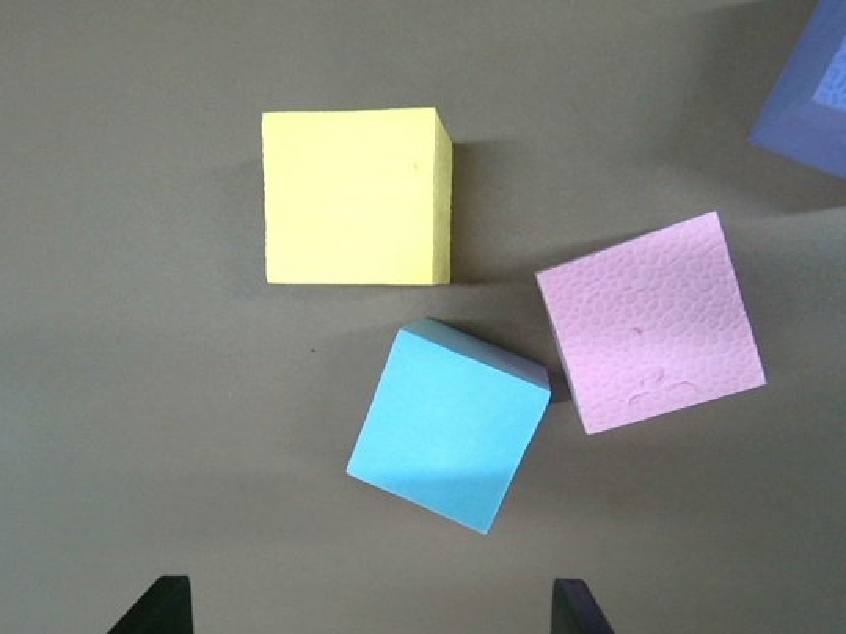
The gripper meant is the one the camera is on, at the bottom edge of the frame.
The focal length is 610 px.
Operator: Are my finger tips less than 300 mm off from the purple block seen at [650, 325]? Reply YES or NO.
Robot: YES
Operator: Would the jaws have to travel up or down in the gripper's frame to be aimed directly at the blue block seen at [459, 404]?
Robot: up
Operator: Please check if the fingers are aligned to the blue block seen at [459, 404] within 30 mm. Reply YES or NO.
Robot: NO
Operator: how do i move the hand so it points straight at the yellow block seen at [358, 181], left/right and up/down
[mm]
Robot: 8 mm left, 128 mm up
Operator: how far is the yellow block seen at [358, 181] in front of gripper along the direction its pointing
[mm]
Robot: 58 mm
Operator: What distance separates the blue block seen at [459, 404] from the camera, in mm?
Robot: 217 mm
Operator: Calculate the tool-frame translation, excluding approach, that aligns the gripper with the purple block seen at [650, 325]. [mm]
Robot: 90 mm right, 78 mm up
